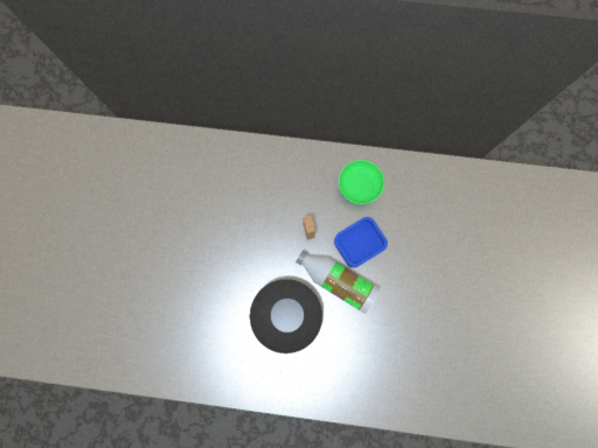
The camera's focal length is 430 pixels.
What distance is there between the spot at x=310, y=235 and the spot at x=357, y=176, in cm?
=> 19
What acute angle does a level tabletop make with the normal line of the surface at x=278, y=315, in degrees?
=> 90
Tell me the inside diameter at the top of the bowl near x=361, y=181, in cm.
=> 10
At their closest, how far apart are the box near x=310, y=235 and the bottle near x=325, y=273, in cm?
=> 3
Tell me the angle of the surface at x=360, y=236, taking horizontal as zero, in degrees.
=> 0
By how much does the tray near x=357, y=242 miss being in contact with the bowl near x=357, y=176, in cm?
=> 3
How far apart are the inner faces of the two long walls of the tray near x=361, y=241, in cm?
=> 7
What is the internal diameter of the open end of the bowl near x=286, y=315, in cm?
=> 15
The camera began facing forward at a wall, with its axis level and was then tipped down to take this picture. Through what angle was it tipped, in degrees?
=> 79
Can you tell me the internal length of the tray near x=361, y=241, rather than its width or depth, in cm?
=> 9
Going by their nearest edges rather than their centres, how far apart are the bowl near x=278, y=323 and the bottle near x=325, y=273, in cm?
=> 2
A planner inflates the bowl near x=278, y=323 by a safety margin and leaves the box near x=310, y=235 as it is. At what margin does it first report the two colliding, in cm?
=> 9
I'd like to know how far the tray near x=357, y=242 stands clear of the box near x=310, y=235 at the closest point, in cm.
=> 4
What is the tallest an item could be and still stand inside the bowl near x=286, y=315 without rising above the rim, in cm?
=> 6
